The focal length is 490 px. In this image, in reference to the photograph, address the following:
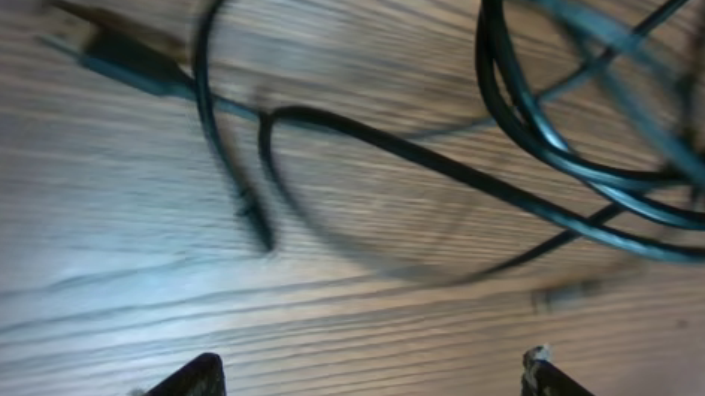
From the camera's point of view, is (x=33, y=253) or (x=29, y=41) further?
(x=33, y=253)

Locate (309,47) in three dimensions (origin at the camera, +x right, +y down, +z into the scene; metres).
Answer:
(-0.015, -0.054, 0.176)

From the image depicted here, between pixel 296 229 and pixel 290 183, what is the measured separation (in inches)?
0.87

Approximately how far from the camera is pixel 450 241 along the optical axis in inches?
9.26

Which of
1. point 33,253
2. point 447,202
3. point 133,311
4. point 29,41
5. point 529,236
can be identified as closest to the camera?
point 29,41

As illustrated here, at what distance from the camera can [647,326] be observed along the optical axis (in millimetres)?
319

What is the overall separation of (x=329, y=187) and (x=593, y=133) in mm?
133

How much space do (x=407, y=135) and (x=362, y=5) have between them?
0.179 feet

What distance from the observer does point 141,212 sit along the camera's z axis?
0.19 m

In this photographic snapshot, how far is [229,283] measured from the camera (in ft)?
0.69

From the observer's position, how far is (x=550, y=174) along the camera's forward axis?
235mm

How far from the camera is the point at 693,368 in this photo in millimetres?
366

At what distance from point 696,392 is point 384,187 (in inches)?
14.40

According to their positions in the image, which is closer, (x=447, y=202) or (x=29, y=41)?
(x=29, y=41)

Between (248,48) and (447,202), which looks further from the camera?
(447,202)

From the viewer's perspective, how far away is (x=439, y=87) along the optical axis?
0.20 meters

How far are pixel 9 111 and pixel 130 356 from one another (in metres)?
0.11

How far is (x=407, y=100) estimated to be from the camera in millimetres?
196

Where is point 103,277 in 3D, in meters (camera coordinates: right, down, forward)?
(-0.097, 0.031, 0.193)

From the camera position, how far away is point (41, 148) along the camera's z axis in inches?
6.57

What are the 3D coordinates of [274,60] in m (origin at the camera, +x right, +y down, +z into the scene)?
(-0.027, -0.049, 0.175)

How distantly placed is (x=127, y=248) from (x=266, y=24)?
100 millimetres

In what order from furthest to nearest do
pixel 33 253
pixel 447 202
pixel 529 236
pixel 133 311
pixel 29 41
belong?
pixel 529 236 → pixel 447 202 → pixel 133 311 → pixel 33 253 → pixel 29 41
